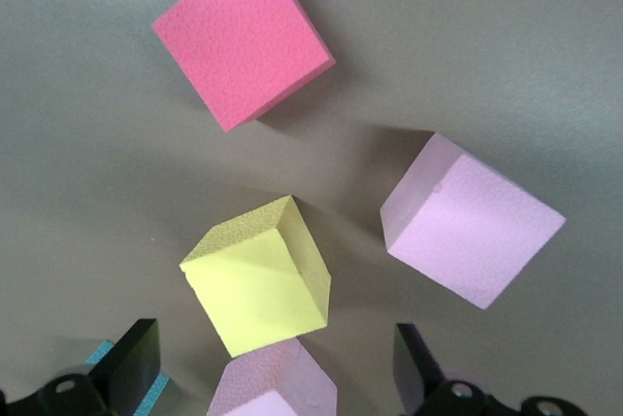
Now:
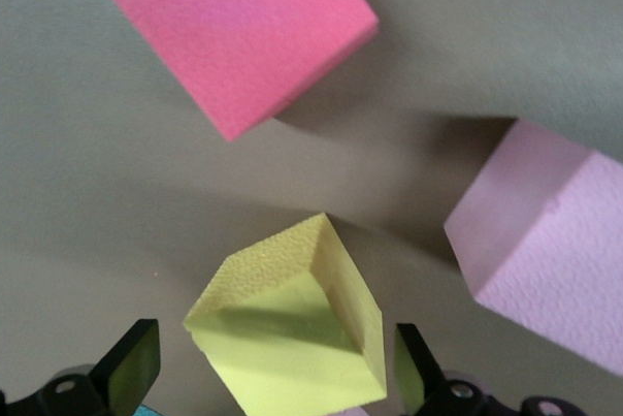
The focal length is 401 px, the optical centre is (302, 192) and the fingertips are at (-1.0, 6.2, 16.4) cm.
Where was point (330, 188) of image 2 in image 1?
[296, 176]
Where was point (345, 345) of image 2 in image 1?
[298, 285]
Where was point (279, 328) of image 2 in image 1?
[252, 271]
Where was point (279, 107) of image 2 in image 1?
[262, 112]
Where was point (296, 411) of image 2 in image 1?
[260, 336]
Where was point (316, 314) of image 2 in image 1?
[279, 261]
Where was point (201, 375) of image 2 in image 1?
[185, 328]
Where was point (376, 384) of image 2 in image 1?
[320, 317]
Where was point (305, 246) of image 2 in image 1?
[274, 214]
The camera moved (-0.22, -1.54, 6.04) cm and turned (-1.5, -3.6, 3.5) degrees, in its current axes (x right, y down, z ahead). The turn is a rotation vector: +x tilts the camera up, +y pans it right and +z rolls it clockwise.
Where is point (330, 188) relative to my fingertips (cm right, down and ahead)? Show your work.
Match in image 1: (296, 176)
Lens distortion: small
With the camera's turn undone = (296, 176) rotated by (1.5, 3.6, -3.5) degrees = (320, 165)
Disparity in y = 165 - 188 = -23 px
Pixels from centre = 165 - 192 = -27 px
Depth = (focal length * move down - pixels from centre * move ahead) / disparity = (401 * (-1.54) - (-27) * 6.04) / (-23) = (-617.54 - (-163.08)) / (-23) = -454.46 / (-23) = 19.8 cm
Right of the camera = (x - centre x) * depth / focal length = (330 - 302) * 19.8 / 401 = 1.4 cm
Down from the camera = (y - centre y) * depth / focal length = (188 - 192) * 19.8 / 401 = -0.2 cm
From the fingertips = (right, down, depth) - fingertips = (1.4, -0.2, 19.8) - (-1.0, 6.2, 16.4) = (2.4, -6.4, 3.4) cm
Would the fingertips close on that exact spot? no
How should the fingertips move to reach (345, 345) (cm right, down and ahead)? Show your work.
Match in image 1: (298, 285)
Lens distortion: small
With the camera's turn undone = (298, 285) rotated by (1.5, 3.6, -3.5) degrees = (329, 273)
Disparity in y = 273 - 345 = -72 px
Pixels from centre = 273 - 192 = 81 px
Depth = (focal length * move down - pixels from centre * move ahead) / disparity = (401 * (-1.54) - 81 * 6.04) / (-72) = (-617.54 - 489.24) / (-72) = -1106.78 / (-72) = 15.4 cm
Right of the camera = (x - centre x) * depth / focal length = (345 - 302) * 15.4 / 401 = 1.7 cm
Down from the camera = (y - centre y) * depth / focal length = (345 - 192) * 15.4 / 401 = 5.9 cm
From the fingertips = (right, down, depth) - fingertips = (1.7, 5.9, 15.4) - (-1.0, 6.2, 16.4) = (2.7, -0.3, -1.0) cm
Would the fingertips close on that exact spot? maybe
